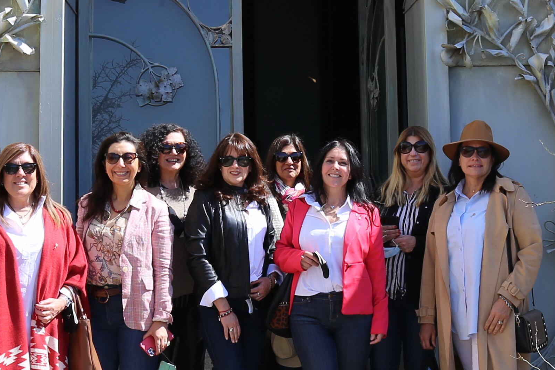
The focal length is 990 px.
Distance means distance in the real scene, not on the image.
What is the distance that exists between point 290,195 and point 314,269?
0.63 metres

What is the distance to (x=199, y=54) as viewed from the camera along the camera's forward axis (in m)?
6.84

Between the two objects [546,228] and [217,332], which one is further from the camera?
[546,228]

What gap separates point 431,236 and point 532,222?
0.52 metres

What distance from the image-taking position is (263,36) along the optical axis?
11.8m

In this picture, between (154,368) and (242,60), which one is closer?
(154,368)

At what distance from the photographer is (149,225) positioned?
16.2 ft

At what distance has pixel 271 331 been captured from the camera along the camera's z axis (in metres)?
5.22

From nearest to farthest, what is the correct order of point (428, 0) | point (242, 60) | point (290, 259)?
point (290, 259) → point (428, 0) → point (242, 60)

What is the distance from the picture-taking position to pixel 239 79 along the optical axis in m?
6.82

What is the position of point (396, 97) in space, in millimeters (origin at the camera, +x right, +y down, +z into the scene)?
(872, -646, 7296)

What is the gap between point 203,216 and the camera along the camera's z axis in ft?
16.4

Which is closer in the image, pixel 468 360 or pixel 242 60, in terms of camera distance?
pixel 468 360

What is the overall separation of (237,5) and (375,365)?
2762 mm

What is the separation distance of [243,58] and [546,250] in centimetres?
334

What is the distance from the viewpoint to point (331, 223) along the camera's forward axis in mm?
4993

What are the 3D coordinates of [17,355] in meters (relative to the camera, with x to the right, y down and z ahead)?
(-1.22, 0.80, 4.60)

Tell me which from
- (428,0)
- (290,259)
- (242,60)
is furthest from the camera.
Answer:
(242,60)

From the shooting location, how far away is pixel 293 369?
5.90 metres

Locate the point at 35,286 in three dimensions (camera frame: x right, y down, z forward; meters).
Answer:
(-1.16, 0.49, 4.68)

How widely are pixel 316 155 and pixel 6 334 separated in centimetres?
182

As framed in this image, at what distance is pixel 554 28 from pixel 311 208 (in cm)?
230

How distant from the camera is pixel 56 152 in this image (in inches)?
233
